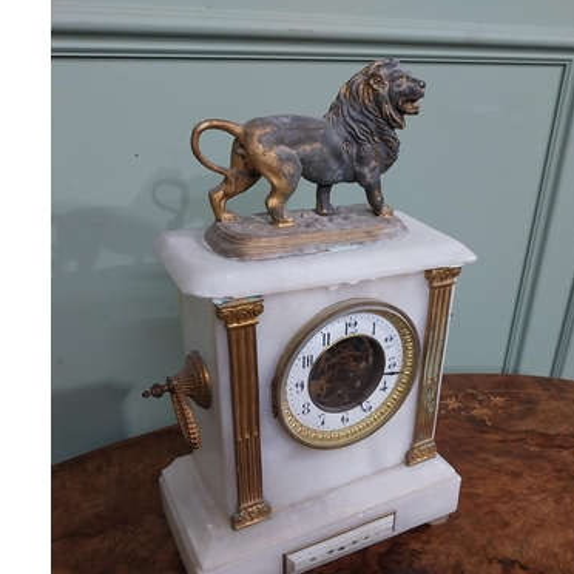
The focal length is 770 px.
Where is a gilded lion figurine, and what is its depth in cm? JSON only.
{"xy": [318, 145], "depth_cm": 47.9}
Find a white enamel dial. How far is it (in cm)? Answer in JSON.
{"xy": [346, 374], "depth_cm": 51.8}
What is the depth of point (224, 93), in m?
0.612
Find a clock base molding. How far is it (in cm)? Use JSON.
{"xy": [297, 526], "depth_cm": 52.8}
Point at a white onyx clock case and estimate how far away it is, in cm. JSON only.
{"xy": [306, 405], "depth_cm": 50.8}
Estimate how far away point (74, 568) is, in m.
0.537
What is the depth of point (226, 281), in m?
0.442
